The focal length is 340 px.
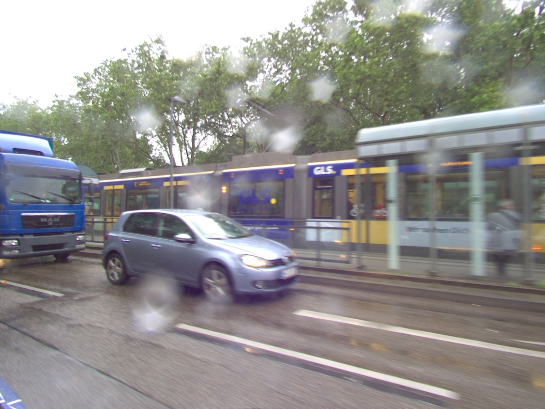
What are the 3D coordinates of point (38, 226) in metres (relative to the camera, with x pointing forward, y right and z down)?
(8.65, -6.16, 0.56)

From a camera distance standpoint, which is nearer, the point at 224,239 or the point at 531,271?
the point at 224,239

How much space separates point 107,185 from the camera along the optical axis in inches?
628

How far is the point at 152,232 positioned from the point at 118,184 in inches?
425

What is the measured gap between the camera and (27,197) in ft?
33.0

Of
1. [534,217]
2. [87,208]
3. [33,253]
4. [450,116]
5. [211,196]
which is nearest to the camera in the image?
[534,217]

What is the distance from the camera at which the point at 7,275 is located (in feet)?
25.5

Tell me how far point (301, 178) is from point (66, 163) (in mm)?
7086

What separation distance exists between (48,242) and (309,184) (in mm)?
7562

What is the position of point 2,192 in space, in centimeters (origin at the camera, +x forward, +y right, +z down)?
(810, -668, -30)

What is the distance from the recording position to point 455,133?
6160mm

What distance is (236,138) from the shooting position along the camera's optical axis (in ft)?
106

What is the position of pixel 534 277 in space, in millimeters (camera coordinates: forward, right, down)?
(5560, 4112, 1114)

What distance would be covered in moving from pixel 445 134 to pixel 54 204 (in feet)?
31.5

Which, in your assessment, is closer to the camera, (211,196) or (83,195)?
(83,195)

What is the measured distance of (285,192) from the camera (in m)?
11.1

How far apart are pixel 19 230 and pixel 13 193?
2.45 meters

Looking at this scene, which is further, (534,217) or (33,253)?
(33,253)

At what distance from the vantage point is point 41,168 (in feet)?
29.3

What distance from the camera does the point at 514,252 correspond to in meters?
5.85

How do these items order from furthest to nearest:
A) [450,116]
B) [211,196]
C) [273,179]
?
1. [211,196]
2. [273,179]
3. [450,116]

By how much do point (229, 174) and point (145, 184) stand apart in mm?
4642

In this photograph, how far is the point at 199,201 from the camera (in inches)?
533
